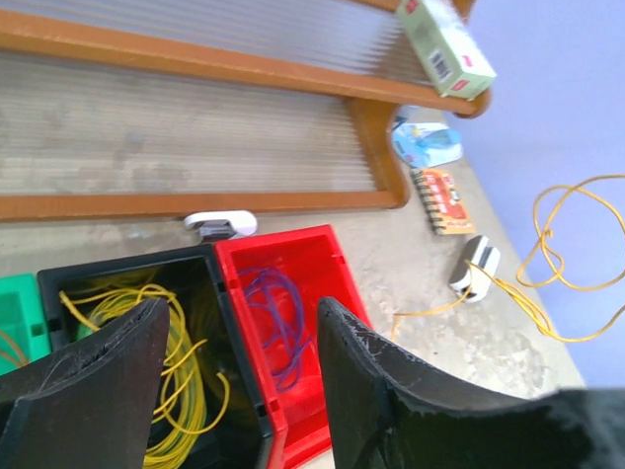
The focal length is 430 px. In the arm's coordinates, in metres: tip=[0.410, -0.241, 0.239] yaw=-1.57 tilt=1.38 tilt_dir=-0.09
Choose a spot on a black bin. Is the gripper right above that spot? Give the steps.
Black bin: pixel (234, 446)
Where the gripper would land: (118, 401)
Error right in the picture ~ 0.085 m
Error up in the picture ~ -0.029 m
Picture right, in the arm's axes = (cos(yaw), sin(yaw)) = (cos(-1.57), sin(-1.57)) = (0.001, -1.000)
Picture up, in the arm's axes = (-sin(yaw), cos(yaw)) = (1.000, 0.001)
Move = error right * picture right + error up * picture up = 0.085 * (0.001, -1.000) + (-0.029) * (1.000, 0.001) = (-0.029, -0.085) m
Goal = tip + move = (0.410, -0.241) + (-0.029, -0.085) = (0.381, -0.326) m
Length of the move = sqrt((-0.029)**2 + (-0.085)**2) = 0.090 m
Lined up (within 0.02 m)? 0.090 >= 0.02, so no
